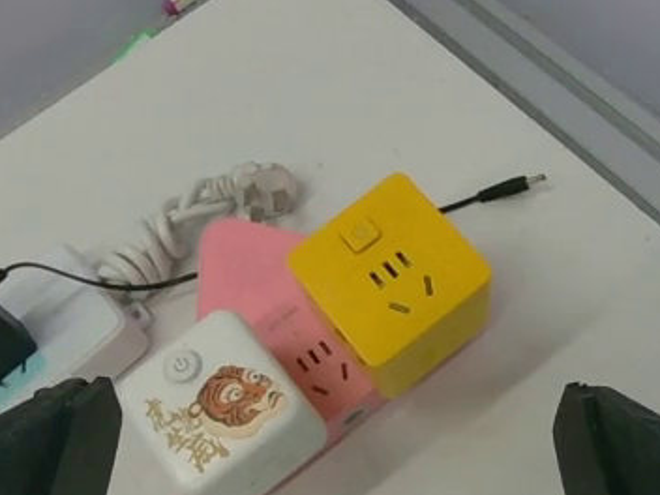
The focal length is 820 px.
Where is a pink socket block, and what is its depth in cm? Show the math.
Position in the image: (248, 284)
Edge pixels: (205, 232), (380, 404)
Size in pixels = sqrt((380 - 205)^2 + (404 - 232)^2) = 245 px
Physical size: about 11.9 cm
Distance from the camera = focal length * physical size / size in pixels = 820 * 11.9 / 245 = 39.8 cm
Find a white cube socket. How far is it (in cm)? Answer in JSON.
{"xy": [220, 415], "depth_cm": 29.8}
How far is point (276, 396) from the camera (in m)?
0.298
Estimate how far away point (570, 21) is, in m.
0.496
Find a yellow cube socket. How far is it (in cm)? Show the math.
Position in the image: (392, 270)
Edge pixels: (336, 329), (462, 235)
Size in pixels = sqrt((462 - 336)^2 + (329 - 235)^2) = 157 px
Physical size: about 6.0 cm
Distance from the camera = focal length * physical size / size in pixels = 820 * 6.0 / 157 = 31.3 cm
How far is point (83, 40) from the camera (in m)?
0.583
